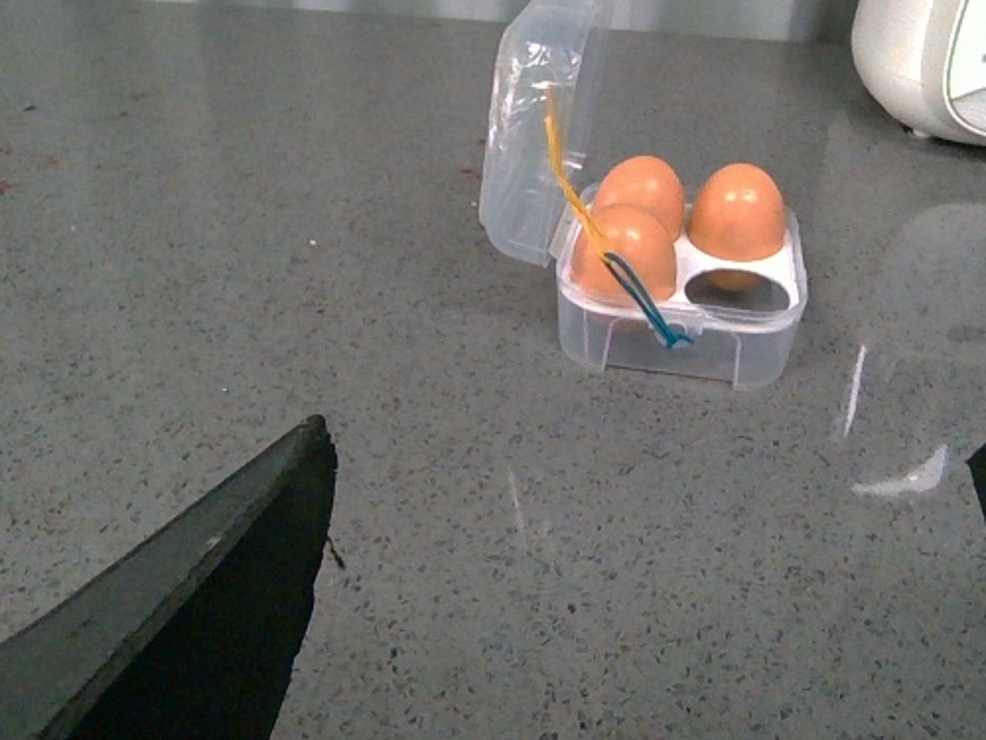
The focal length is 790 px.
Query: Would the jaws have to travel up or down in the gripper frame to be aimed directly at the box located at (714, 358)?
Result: It's down.
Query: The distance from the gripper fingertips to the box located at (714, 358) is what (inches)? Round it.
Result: 8 in, roughly.
